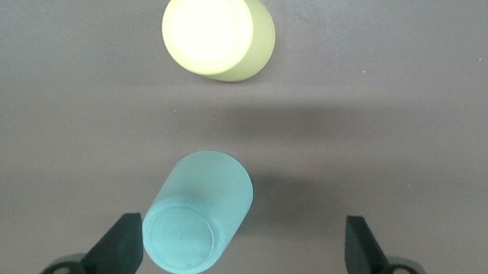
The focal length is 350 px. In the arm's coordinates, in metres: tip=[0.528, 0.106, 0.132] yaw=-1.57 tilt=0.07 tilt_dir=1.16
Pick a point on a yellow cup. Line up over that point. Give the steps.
Yellow cup: pixel (218, 30)
Where the gripper would land: (267, 153)
Gap right in the image ≈ -0.023 m
Gap up in the image ≈ 0.097 m
Image right, in the arm's axes = (cos(yaw), sin(yaw)) = (cos(-1.57), sin(-1.57)) = (0.001, -1.000)
Image up, in the arm's axes = (-sin(yaw), cos(yaw)) = (1.000, 0.001)
Move = gap right * image right + gap up * image up = -0.023 * (0.001, -1.000) + 0.097 * (1.000, 0.001) = (0.097, 0.023) m
Target = tip + move = (0.528, 0.106) + (0.097, 0.023) = (0.625, 0.129) m
Distance to move = sqrt(0.097^2 + 0.023^2) = 0.100 m
Lined up to begin with (within 0.02 m)? 0.100 >= 0.02, so no
